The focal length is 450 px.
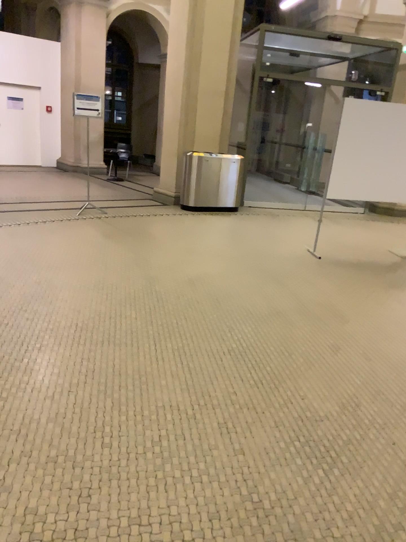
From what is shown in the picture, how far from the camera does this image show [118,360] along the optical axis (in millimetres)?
2863

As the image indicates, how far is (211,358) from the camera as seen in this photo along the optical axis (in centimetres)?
301

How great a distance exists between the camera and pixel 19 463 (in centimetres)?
195

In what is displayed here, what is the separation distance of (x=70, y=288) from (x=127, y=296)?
52 centimetres

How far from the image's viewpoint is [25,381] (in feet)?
8.31

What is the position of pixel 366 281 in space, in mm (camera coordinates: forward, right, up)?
(4879, 1789, -181)

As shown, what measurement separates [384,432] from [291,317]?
56.8 inches

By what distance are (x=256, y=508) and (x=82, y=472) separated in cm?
76

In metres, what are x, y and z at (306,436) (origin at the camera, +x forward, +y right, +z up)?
(2.33, 0.54, -0.89)

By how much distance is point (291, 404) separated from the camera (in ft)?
8.47

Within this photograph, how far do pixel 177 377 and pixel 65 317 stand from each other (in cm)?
112

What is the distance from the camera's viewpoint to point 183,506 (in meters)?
1.82

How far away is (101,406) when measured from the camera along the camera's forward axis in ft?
7.84

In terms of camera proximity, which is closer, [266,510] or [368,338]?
[266,510]

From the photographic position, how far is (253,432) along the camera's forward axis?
231 cm

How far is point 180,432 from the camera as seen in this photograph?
2.25m

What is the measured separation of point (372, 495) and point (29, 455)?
154 cm

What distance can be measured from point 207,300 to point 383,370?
1.55m

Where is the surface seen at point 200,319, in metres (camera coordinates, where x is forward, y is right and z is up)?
(3.58, -0.01, -0.44)
